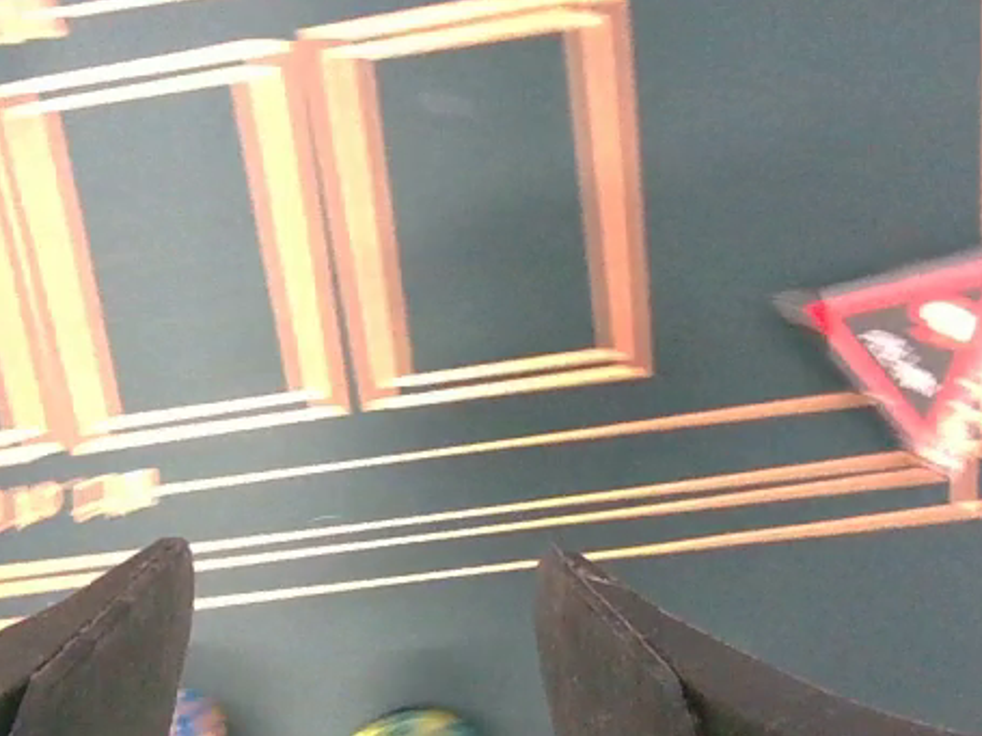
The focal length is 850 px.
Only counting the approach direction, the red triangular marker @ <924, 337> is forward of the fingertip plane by 9.4 cm.
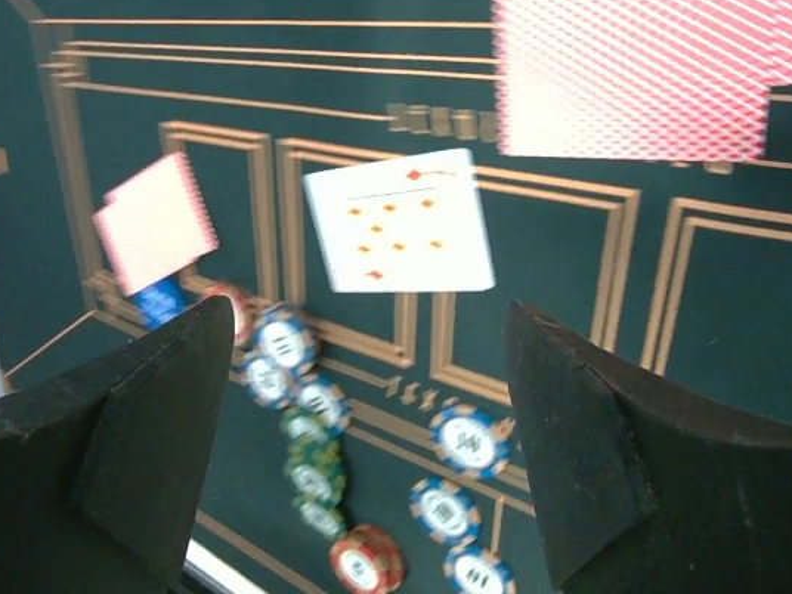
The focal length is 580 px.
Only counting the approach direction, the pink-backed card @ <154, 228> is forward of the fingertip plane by 17.0 cm.
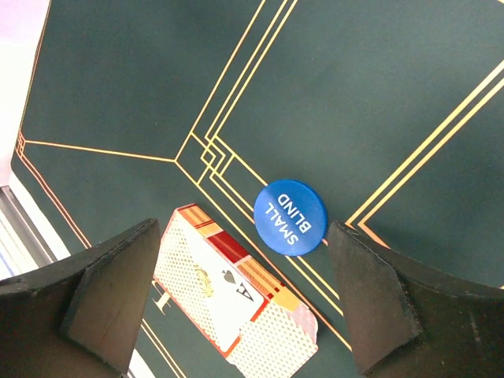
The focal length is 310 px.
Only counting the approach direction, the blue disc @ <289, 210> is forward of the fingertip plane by 3.1 cm.
